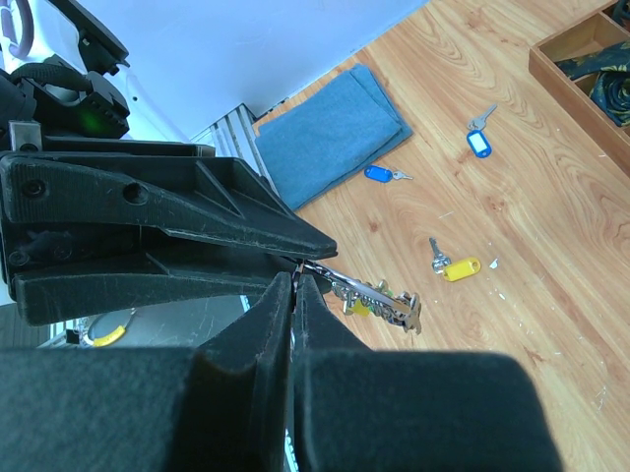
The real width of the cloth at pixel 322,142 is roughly 23.9 centimeters.
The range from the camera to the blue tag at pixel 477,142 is 55.2 centimeters.
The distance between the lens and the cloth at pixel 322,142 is 65.9 centimeters.
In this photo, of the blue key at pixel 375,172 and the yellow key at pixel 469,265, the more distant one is the blue key.
